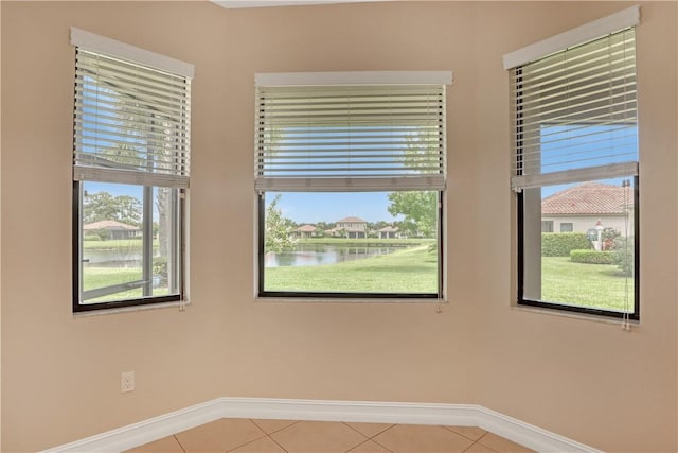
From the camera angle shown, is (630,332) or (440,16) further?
(440,16)

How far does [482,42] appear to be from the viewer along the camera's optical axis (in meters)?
2.15

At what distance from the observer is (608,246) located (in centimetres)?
181

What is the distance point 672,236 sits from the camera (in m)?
1.55

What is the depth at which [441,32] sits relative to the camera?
7.19 feet

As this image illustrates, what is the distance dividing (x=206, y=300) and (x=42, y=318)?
0.80 meters

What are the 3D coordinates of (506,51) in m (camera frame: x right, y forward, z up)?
(1.00, 2.08, 1.04)

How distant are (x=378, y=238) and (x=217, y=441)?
154 centimetres

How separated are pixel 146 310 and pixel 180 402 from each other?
616 mm

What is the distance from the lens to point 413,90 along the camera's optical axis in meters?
2.23

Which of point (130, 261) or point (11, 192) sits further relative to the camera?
point (130, 261)

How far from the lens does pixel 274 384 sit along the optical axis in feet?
7.45

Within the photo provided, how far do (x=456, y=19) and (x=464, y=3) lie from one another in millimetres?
107

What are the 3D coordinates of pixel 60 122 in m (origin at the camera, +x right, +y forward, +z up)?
(-1.43, 1.80, 0.53)

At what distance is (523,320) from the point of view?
201 centimetres

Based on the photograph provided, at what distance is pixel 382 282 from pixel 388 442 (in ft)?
3.01

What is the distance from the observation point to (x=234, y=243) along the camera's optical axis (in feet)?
7.47

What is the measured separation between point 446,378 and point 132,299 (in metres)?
1.97

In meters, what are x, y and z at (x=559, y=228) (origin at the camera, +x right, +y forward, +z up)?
(1.25, 1.97, -0.01)

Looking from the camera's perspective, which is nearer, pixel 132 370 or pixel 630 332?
pixel 630 332

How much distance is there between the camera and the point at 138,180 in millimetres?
2016
